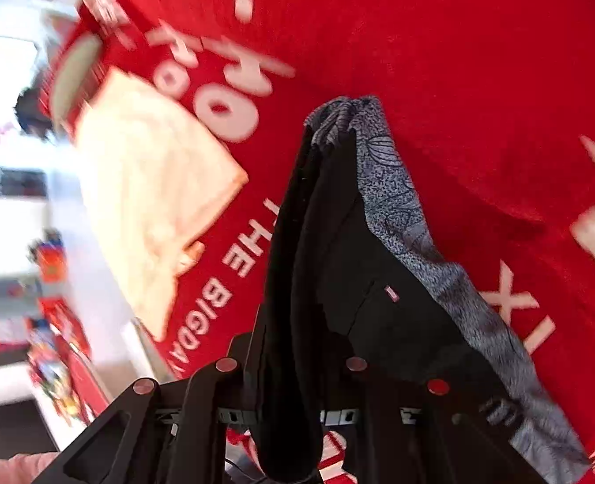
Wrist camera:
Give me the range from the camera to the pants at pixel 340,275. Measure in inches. Close to 8.5in.
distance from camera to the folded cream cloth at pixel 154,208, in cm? 35.2cm, roughly.
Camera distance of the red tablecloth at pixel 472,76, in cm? Approximately 12.5cm.
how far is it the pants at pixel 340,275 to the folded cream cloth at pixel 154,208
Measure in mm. Roughly 284mm.
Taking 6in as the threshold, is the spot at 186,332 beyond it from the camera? Yes
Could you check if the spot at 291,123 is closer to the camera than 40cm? Yes
